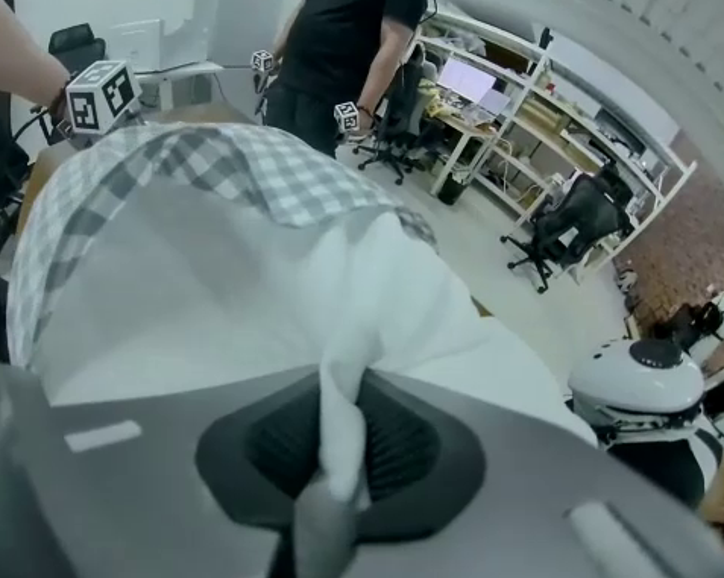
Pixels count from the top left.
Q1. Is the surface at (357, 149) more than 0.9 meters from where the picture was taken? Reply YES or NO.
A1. YES

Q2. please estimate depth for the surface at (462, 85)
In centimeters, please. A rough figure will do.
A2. 181 centimeters

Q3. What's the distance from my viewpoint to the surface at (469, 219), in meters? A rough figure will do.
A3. 2.18 meters

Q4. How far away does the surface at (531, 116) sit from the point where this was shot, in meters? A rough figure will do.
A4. 1.83 meters

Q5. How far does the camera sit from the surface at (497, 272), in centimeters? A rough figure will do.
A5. 190 centimeters

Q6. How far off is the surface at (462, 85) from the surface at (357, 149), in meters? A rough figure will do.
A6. 1.46 meters

